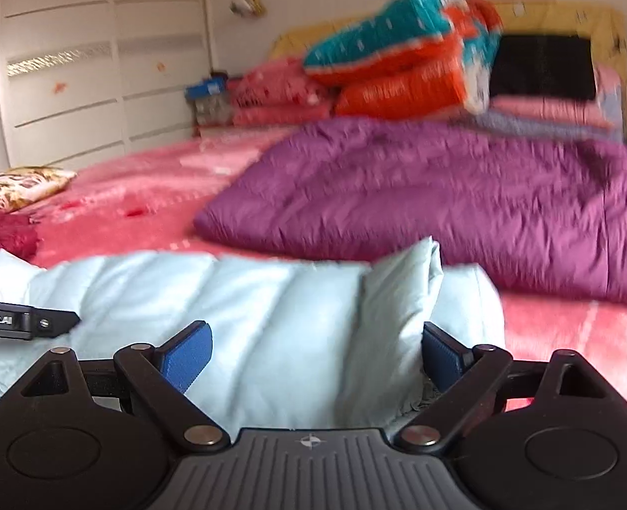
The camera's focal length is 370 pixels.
**Question:** Which is closer to the camera if you compare the point at [602, 454] and the point at [604, 190]?
**Answer:** point at [602, 454]

**Question:** camera to the purple jacket at [460, 200] distance pls
Measure in centimetres.
**Answer:** 31

